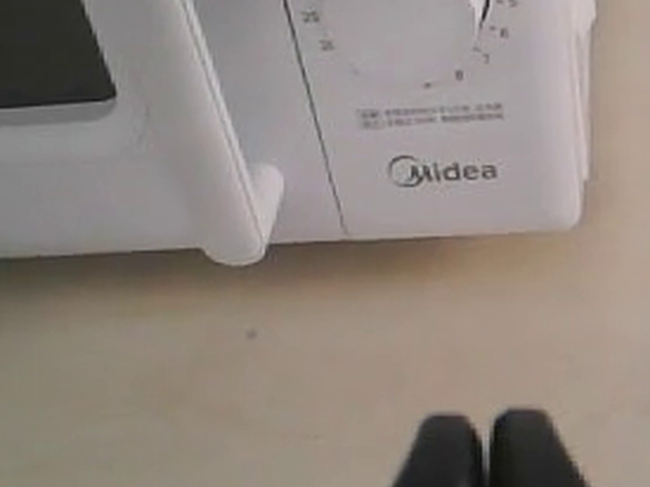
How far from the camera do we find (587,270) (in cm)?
39.0

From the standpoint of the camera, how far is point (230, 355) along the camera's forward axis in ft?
1.309

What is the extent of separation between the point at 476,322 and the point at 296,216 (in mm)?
70

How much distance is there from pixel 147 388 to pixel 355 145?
10.6 centimetres

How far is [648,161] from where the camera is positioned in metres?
0.430

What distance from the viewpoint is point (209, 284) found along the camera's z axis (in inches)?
16.96

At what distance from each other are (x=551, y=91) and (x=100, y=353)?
0.180m

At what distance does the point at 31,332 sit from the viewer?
43.3 cm

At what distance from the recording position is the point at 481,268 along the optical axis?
404mm

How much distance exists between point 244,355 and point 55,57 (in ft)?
0.371

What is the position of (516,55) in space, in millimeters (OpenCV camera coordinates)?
(56, -55, 335)

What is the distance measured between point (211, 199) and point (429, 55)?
80 mm

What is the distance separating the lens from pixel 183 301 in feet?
1.400

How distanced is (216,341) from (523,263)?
0.108 meters

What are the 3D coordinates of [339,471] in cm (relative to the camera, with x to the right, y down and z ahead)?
(0.5, 6.7, 34.9)

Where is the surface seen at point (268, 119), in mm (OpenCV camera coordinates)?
(-18, -39, 370)

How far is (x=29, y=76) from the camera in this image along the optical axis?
1.273 ft

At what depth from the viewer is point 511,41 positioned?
33.3cm
